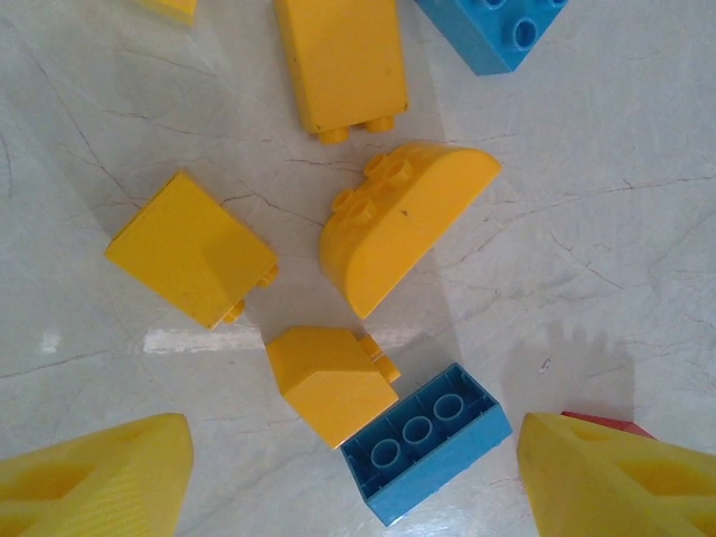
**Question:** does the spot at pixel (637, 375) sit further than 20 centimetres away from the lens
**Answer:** Yes

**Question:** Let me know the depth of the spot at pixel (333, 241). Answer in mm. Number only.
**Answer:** 141

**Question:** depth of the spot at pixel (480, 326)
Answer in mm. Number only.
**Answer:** 193

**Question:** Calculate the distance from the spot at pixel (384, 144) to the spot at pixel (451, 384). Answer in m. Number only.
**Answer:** 0.107

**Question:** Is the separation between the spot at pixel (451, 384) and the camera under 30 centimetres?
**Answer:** Yes

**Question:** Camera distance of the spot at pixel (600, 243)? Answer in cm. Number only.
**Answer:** 20.1

